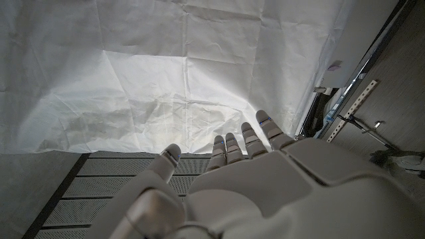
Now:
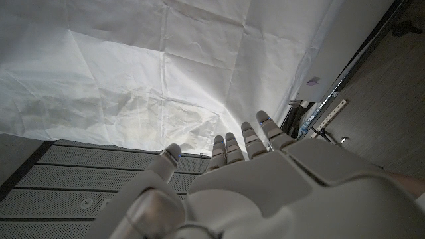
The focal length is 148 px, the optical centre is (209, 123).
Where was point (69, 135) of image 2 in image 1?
[105, 146]
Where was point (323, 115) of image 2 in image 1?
[350, 101]
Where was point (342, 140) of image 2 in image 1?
[377, 124]
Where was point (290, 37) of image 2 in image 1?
[310, 21]
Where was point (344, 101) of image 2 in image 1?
[374, 82]
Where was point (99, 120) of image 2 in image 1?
[130, 129]
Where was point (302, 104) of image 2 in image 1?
[325, 92]
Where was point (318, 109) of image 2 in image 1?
[343, 95]
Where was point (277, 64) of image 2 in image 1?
[298, 52]
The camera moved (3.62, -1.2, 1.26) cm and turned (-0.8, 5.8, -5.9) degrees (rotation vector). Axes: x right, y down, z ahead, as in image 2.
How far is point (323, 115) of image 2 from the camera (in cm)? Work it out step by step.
Match in image 1: (350, 101)
Lens distortion: small
Without the rotation = (350, 101) rotated by (0.8, -5.8, 5.9) degrees = (325, 114)
Shift in x = 325 - 323 = 2 px, too small to triangulate
Depth ≈ 149.9 cm
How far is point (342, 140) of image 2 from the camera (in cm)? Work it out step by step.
Match in image 1: (377, 124)
Lens distortion: small
Without the rotation = (377, 124) rotated by (0.8, -5.8, 5.9) degrees = (345, 137)
Shift in x = 345 - 342 = 3 px, too small to triangulate
Depth ≈ 130.6 cm
